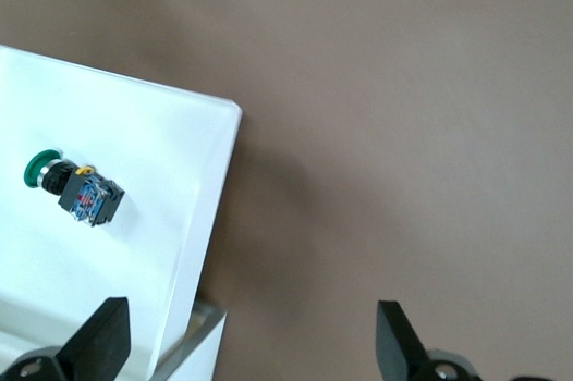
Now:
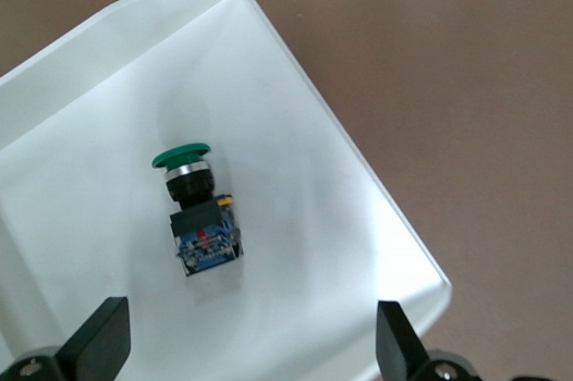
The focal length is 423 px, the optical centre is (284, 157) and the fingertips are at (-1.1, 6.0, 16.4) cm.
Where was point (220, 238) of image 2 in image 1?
[92, 190]
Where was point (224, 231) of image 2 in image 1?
[91, 184]
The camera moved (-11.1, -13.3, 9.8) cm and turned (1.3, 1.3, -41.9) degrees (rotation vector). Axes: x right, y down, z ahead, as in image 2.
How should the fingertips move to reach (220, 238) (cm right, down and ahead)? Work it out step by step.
Same point in image 1: (92, 190)
Lens distortion: small
Corrected for the turn = (92, 190) rotated by (-1.3, -1.3, 41.9) degrees = (105, 58)
Shift in y = 58 - 238 = -180 px
Pixels from centre = 58 - 157 = -99 px
Depth = (focal length * move down - pixels from centre * move ahead) / shift = (423 * (-13.3) - (-99) * 9.8) / (-180) = (-5625.9 - (-970.2)) / (-180) = -4655.7 / (-180) = 25.9 cm
Right of the camera = (x - centre x) * depth / focal length = (220 - 284) * 25.9 / 423 = -3.9 cm
Down from the camera = (y - centre y) * depth / focal length = (238 - 157) * 25.9 / 423 = 5.0 cm
From the fingertips = (right, down, depth) - fingertips = (-3.9, 5.0, 25.9) - (-1.1, 6.0, 16.4) = (-2.8, -1.0, 9.5) cm
Would closing now pinch that exact spot? no
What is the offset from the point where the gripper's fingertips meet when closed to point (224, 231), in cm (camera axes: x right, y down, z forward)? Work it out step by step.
Same point in image 1: (91, 184)
Lens distortion: small
Corrected for the turn = (91, 184) rotated by (-1.3, -1.3, 41.9) degrees = (109, 53)
Shift in y = 53 - 231 = -178 px
Pixels from centre = 53 - 157 = -104 px
Depth = (focal length * move down - pixels from centre * move ahead) / shift = (423 * (-13.3) - (-104) * 9.8) / (-178) = (-5625.9 - (-1019.2)) / (-178) = -4606.7 / (-178) = 25.9 cm
Right of the camera = (x - centre x) * depth / focal length = (224 - 284) * 25.9 / 423 = -3.7 cm
Down from the camera = (y - centre y) * depth / focal length = (231 - 157) * 25.9 / 423 = 4.5 cm
From the fingertips = (right, down, depth) - fingertips = (-3.7, 4.5, 25.9) - (-1.1, 6.0, 16.4) = (-2.6, -1.5, 9.5) cm
Would closing now pinch that exact spot? no
